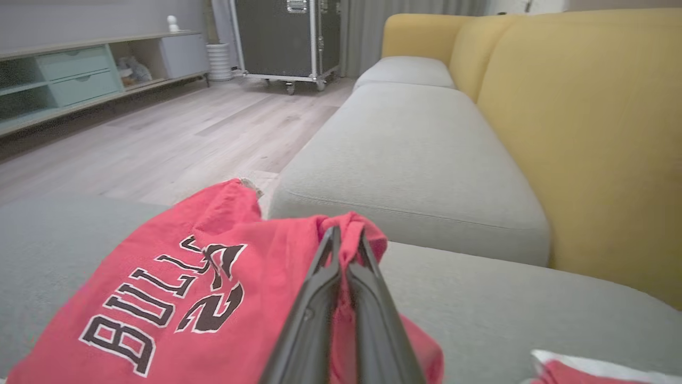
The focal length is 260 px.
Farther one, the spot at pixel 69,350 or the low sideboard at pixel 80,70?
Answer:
The low sideboard at pixel 80,70 is the more distant one.
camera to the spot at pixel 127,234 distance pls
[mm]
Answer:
Around 353mm.
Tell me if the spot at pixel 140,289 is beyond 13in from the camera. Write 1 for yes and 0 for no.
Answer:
0
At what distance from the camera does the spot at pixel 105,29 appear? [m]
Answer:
Around 1.903m.
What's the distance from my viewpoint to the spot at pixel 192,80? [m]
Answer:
That's 2.828m.
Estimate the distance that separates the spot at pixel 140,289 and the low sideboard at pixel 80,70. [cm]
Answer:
The distance is about 216.2cm.
